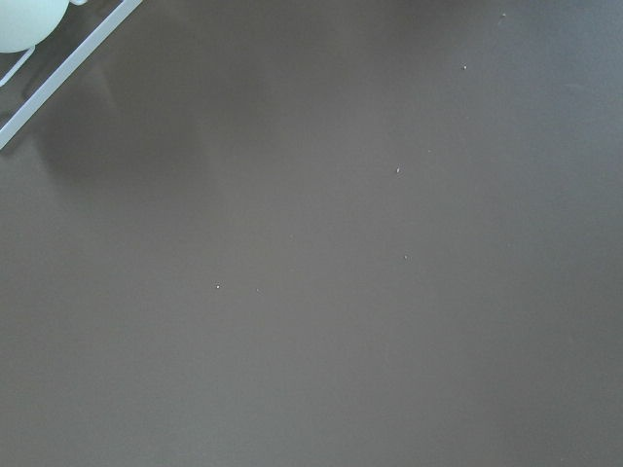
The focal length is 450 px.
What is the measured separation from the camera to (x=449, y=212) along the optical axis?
1.123 feet

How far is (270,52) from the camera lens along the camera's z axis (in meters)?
0.342

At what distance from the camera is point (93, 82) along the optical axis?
0.346 m

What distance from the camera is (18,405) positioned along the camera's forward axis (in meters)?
0.354

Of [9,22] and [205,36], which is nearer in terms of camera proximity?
[9,22]

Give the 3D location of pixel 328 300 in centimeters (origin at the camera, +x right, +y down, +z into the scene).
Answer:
(1.3, 4.9, 34.6)

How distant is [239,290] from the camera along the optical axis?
34.7cm

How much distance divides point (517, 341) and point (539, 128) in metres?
0.162

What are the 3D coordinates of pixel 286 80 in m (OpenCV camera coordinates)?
(-0.019, -0.118, 0.342)

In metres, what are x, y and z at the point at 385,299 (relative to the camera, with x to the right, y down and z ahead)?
(0.056, 0.048, 0.345)

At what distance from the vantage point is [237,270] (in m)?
0.347

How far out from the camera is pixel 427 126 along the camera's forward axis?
0.341 metres

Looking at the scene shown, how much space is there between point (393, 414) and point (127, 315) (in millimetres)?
219

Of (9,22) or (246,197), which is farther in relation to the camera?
(246,197)

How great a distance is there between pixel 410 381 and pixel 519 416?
0.287 ft

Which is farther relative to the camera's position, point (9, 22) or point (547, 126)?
point (547, 126)

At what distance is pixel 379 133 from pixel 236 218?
0.414 ft

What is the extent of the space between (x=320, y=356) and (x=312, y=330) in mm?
21

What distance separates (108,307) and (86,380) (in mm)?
60

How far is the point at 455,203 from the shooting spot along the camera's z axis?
34.2cm

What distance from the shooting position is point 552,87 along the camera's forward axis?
13.31 inches
